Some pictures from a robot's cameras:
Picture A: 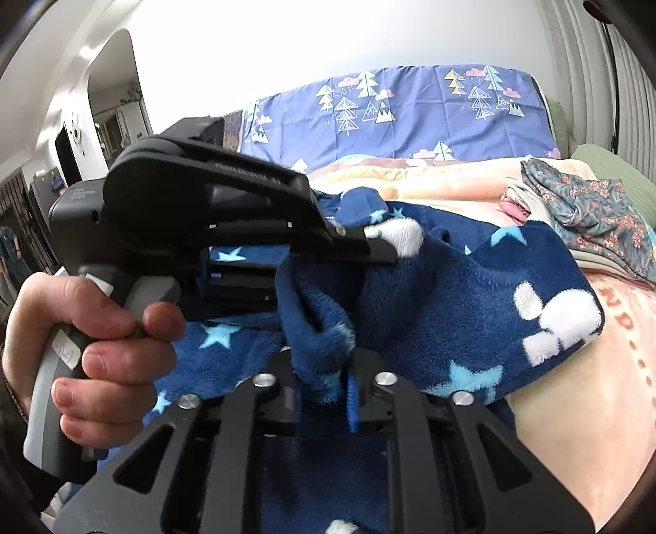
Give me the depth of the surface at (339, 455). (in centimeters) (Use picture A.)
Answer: 12.2
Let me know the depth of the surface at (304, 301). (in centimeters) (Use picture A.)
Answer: 10.6
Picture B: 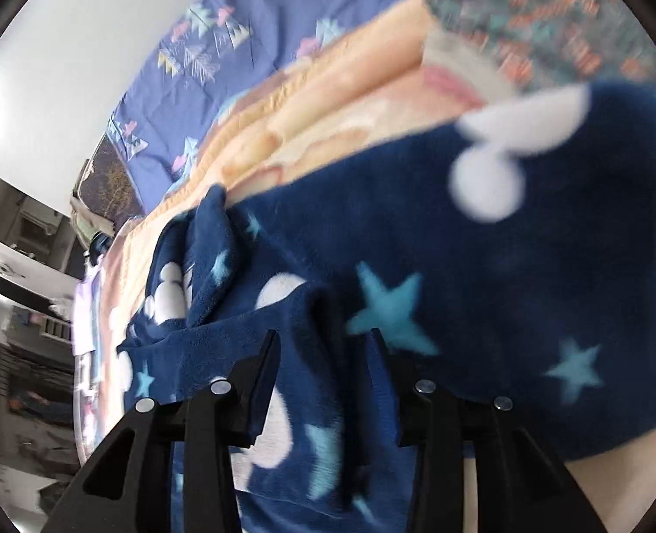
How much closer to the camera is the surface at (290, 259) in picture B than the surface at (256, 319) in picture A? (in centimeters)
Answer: 4.1
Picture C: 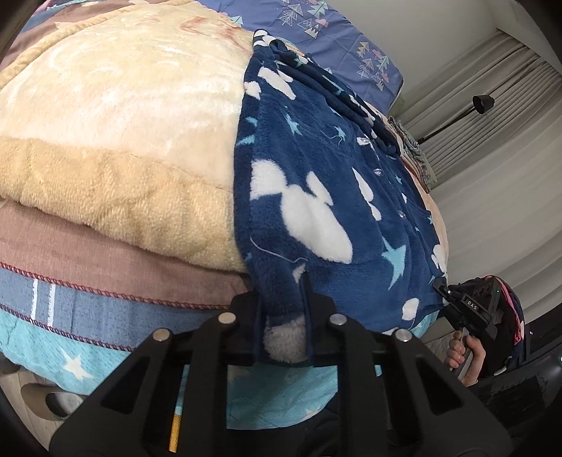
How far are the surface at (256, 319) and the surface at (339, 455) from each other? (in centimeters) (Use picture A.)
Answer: 13.7
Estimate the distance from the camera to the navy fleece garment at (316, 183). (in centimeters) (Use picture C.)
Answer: 16.6
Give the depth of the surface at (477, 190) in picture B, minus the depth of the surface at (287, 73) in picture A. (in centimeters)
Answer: -91.9
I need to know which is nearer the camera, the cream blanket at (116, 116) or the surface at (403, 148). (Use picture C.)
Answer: cream blanket at (116, 116)
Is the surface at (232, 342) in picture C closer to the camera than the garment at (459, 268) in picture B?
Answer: yes
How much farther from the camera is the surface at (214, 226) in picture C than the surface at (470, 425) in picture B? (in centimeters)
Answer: 4.8
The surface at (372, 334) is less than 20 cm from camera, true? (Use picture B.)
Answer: yes
